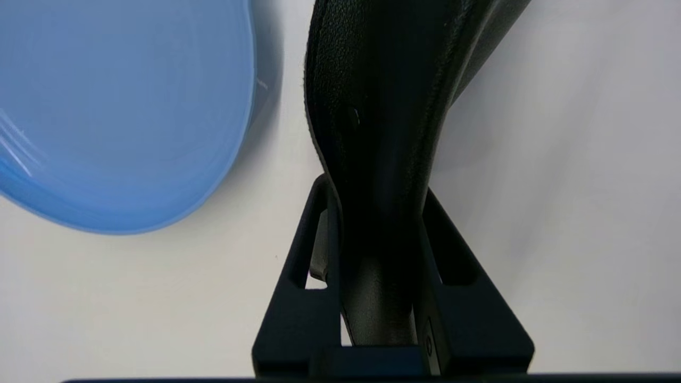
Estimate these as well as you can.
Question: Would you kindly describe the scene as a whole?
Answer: The view looks down on a plain white surface, with a round blue plate partly visible at the upper left. A black gripper extends from the bottom edge, and between its fingers is a black object with a textured, leather-like surface and stitched edges.

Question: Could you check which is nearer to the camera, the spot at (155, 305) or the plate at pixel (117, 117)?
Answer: The plate at pixel (117, 117).

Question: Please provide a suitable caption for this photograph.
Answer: A black gripper holds a dark, leather-like object above a white surface beside a blue plate.

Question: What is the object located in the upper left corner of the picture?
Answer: It is a blue plate.

